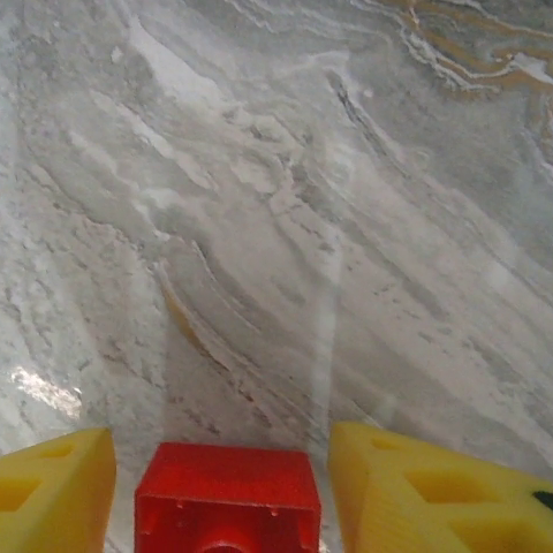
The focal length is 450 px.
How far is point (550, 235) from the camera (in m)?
0.09
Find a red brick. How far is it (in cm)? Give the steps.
Position in the image: (227, 498)
Opposite edges: (135, 497), (318, 497)
Size in the image = 318 - 135 = 183 px
Real size: about 3.3 cm
Depth = focal length * real size / size in the image = 450 * 3.3 / 183 = 8.1 cm
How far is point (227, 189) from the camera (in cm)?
9.5
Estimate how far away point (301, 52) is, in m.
0.09
